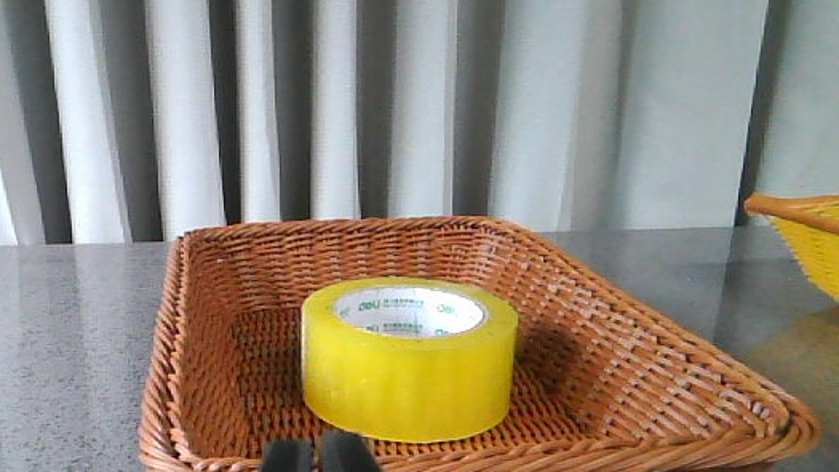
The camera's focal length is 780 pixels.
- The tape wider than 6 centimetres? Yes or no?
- yes
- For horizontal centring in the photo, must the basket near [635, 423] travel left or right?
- left
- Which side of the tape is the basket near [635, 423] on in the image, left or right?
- right
